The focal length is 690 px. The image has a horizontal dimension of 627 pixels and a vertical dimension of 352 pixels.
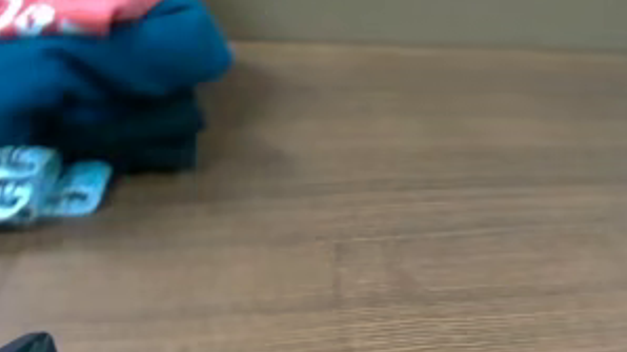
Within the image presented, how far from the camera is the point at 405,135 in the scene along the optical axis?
0.489m

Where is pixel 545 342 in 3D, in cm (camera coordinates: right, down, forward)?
(11.6, 8.2, 33.2)

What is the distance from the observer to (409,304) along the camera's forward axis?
351 millimetres

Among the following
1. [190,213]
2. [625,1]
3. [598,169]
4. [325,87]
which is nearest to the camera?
[190,213]

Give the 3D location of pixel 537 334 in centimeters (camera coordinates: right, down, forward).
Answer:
(11.3, 7.9, 33.8)

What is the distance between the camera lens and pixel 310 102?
52.2cm

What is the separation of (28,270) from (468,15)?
1.391ft

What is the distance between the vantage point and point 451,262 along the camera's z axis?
0.378 m

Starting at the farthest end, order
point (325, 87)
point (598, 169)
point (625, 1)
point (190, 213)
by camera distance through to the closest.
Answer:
point (625, 1), point (325, 87), point (598, 169), point (190, 213)

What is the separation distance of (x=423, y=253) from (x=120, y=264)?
160mm

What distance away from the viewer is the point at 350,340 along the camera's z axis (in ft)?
1.083

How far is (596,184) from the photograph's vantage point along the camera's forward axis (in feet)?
1.480

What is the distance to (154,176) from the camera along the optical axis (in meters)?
0.432

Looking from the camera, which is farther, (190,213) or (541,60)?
(541,60)

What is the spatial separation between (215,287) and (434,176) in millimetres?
168

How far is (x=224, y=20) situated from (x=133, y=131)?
0.751ft

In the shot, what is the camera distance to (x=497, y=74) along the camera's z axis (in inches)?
23.04

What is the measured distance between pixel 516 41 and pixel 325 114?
238 millimetres

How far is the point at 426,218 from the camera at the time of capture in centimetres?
41.0

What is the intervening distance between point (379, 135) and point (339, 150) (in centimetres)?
3.7

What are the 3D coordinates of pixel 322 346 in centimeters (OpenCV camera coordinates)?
(0.6, 7.9, 32.7)

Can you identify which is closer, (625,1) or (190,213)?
(190,213)
